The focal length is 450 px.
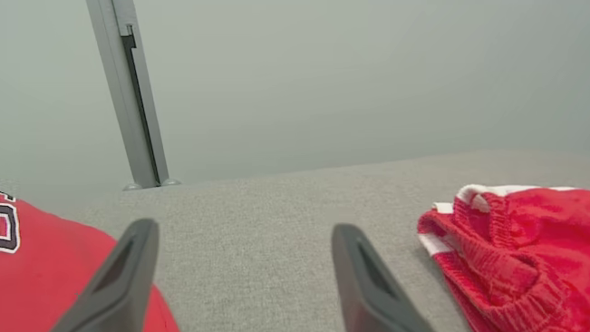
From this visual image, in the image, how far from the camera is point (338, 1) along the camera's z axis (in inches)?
26.68

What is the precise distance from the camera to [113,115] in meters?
0.70

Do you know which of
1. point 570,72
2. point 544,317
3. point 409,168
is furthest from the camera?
point 570,72

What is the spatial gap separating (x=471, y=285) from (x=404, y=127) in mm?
530

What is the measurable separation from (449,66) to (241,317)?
0.59 meters

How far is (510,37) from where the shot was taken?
28.49 inches

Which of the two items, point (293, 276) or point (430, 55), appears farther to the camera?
point (430, 55)

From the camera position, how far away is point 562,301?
222 mm

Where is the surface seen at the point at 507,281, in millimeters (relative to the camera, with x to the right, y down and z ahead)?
(108, 60, 234)

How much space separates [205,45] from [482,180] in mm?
445

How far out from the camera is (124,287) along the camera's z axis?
8.0 centimetres

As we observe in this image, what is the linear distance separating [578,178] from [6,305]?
467 mm

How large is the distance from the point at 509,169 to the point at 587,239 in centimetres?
16.7

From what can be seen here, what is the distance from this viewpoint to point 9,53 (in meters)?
0.65

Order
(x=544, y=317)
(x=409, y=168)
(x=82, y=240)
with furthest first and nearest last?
(x=409, y=168) → (x=82, y=240) → (x=544, y=317)

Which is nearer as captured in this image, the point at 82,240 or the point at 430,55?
the point at 82,240

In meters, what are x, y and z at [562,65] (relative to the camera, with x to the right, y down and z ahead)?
(0.415, -0.154, 0.748)

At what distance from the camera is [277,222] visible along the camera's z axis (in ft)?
1.20

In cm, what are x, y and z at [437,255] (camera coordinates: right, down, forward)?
(9.0, 5.7, 29.0)

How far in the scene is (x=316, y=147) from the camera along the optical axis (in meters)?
0.76

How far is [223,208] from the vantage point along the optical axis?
39.9 cm

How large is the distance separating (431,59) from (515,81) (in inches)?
5.64

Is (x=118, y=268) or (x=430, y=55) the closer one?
(x=118, y=268)
